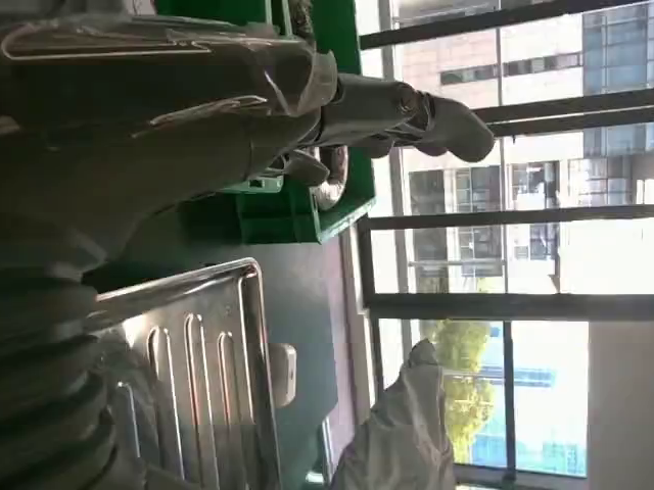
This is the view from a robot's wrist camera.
In terms of distance to the camera, between point column 258, row 342 and the scale pan near column 200, row 357 the larger belongs to point column 258, row 342.
In terms of distance to the camera, between point column 156, row 361 and point column 253, row 203 the larger belongs to point column 253, row 203.
A straight line from the scale pan near column 200, row 357 to point column 258, row 342 would be 9.0 cm long.
The distance from the camera to point column 115, row 328 is 32.2 cm.
distance from point column 253, row 203 to point column 156, row 363 is roughly 25.2 cm
In camera coordinates, point column 156, row 363 has a depth of 35.9 cm.
A string stretched from point column 156, row 361 to point column 115, row 328 would measure 5.2 cm.
